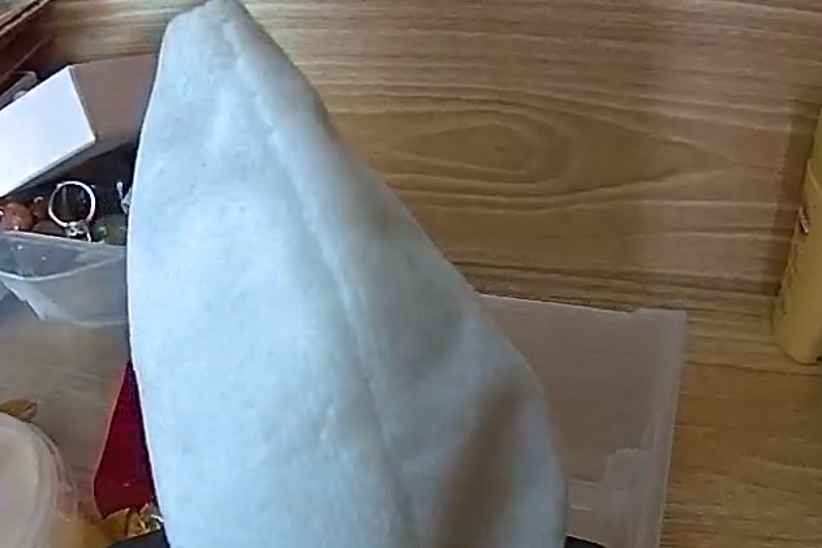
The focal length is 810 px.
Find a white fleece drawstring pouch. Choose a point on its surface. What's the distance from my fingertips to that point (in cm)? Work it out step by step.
Where the fingertips would meet: at (354, 501), depth ≈ 12.9 cm
White fleece drawstring pouch: at (358, 473), depth ≈ 7.6 cm
Ahead = object depth − fingertip depth = 7.6 − 12.9 = -5.3 cm
Right of the fingertips ≈ 0.0 cm
Down from the fingertips ≈ -1.8 cm
Total distance = √(ahead² + right² + down²) = √((-5.3)² + 0.0² + (-1.8)²) = 5.6 cm
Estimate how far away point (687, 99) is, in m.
0.295
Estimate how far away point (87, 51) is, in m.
0.374
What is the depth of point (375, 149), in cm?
35.5
